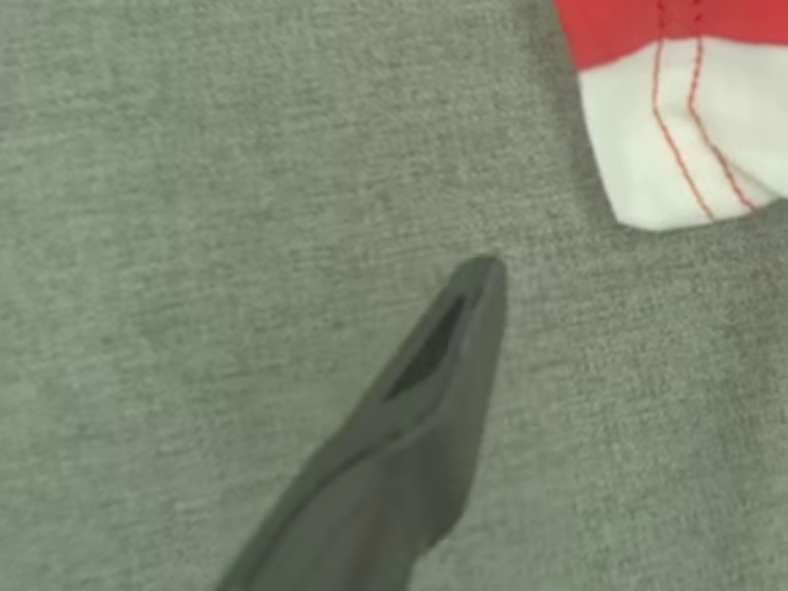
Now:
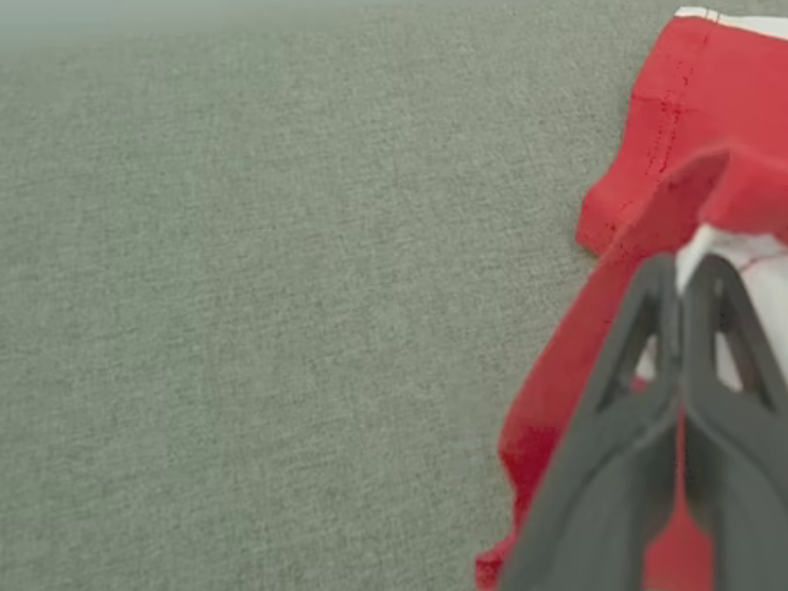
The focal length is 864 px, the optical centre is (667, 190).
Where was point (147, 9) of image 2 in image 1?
out of view
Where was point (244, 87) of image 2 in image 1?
out of view
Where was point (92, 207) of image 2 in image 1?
out of view
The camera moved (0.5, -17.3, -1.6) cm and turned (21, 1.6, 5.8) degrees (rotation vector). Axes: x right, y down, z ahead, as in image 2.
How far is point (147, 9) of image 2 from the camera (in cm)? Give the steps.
Match in image 1: out of view, so can't triangulate
Depth ~ 46.2 cm
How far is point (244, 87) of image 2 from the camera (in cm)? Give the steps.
Match in image 1: out of view, so can't triangulate
Depth ~ 30.8 cm
